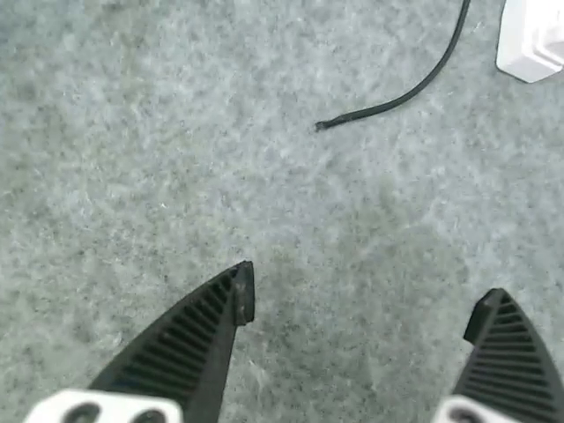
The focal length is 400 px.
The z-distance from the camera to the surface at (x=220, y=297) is 11.3 cm.
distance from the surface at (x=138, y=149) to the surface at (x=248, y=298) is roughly 7.7 cm
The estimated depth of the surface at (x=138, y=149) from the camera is 15.6 cm.
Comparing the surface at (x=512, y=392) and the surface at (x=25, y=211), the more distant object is the surface at (x=25, y=211).
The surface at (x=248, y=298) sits 12.0 cm from the camera.
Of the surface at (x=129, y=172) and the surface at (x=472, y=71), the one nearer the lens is the surface at (x=129, y=172).
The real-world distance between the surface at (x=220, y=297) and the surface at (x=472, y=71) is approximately 18.0 cm.
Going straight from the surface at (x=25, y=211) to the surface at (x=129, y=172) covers 3.8 cm.
